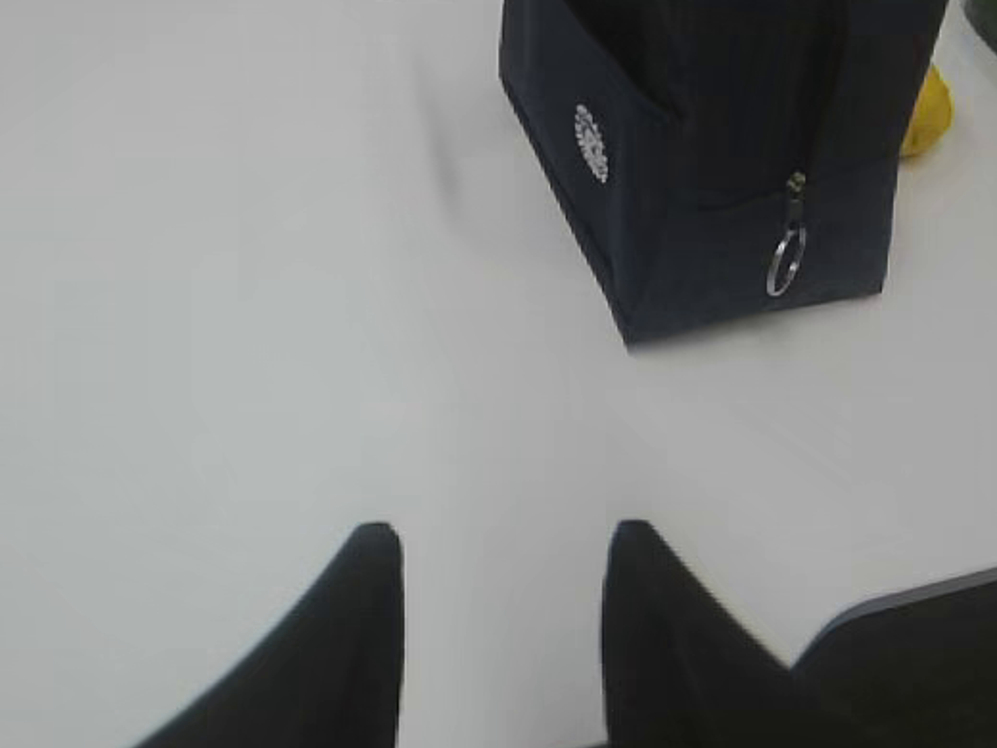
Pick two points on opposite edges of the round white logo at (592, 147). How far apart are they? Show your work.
True span: about 3.5 cm
Endpoints: (578, 104), (604, 182)
Span in the image = sqrt((604 - 578)^2 + (182 - 104)^2) = 82 px
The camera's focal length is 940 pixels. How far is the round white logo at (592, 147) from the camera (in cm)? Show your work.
Distance from the camera = focal length * true span / span in the image = 940 * 3.5 / 82 = 40.1 cm
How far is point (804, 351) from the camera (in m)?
0.41
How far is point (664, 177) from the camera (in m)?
0.35
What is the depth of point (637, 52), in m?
0.33
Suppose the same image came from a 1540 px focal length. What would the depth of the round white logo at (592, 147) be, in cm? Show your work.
Distance from the camera = focal length * true span / span in the image = 1540 * 3.5 / 82 = 65.7 cm
